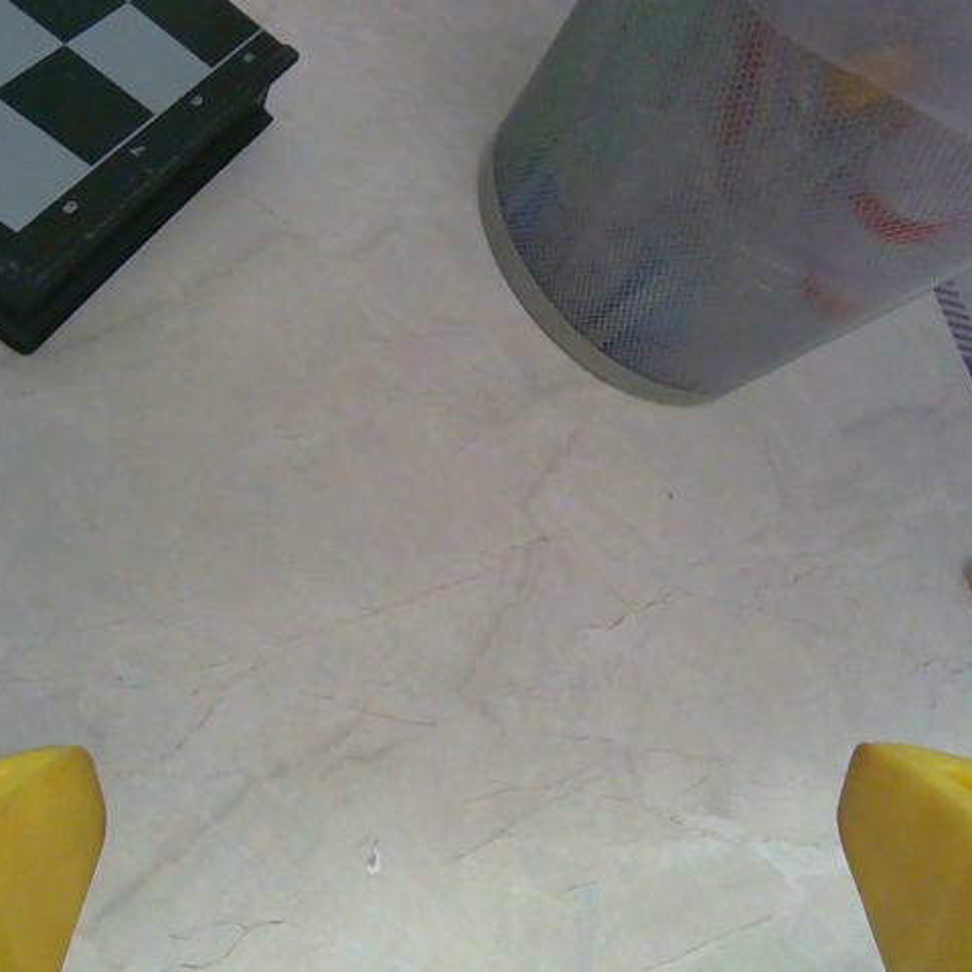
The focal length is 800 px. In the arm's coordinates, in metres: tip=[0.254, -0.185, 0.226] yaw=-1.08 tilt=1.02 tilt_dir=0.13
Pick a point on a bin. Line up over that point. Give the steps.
Bin: pixel (719, 225)
Going straight down, the gripper lands at: (146, 855)
Offset right in the picture ≈ 0.168 m
Offset up in the picture ≈ 0.240 m
Picture right, in the arm's axes = (cos(yaw), sin(yaw)) = (cos(-1.08), sin(-1.08)) = (0.471, -0.882)
Picture up, in the arm's axes = (-sin(yaw), cos(yaw)) = (0.882, 0.471)
Move = offset right × picture right + offset up × picture up = 0.168 × (0.471, -0.882) + 0.240 × (0.882, 0.471) = (0.291, -0.035) m
New position = tip + move = (0.254, -0.185) + (0.291, -0.035) = (0.545, -0.220) m
Distance to move = √(0.291² + (-0.035)²) = 0.293 m
Already lined up (within 0.02 m)? 0.293 ≥ 0.02, so no
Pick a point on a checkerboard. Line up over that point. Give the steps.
Checkerboard: pixel (33, 142)
Going straight down, the gripper lands at: (146, 855)
Offset right in the picture ≈ -0.086 m
Offset up in the picture ≈ 0.225 m
Picture right, in the arm's axes = (cos(yaw), sin(yaw)) = (cos(-1.08), sin(-1.08)) = (0.471, -0.882)
Picture up, in the arm's axes = (-sin(yaw), cos(yaw)) = (0.882, 0.471)
Move = offset right × picture right + offset up × picture up = -0.086 × (0.471, -0.882) + 0.225 × (0.882, 0.471) = (0.158, 0.182) m
New position = tip + move = (0.254, -0.185) + (0.158, 0.182) = (0.412, -0.003) m
Distance to move = √(0.158² + 0.182²) = 0.241 m
Already lined up (within 0.02 m)? 0.241 ≥ 0.02, so no
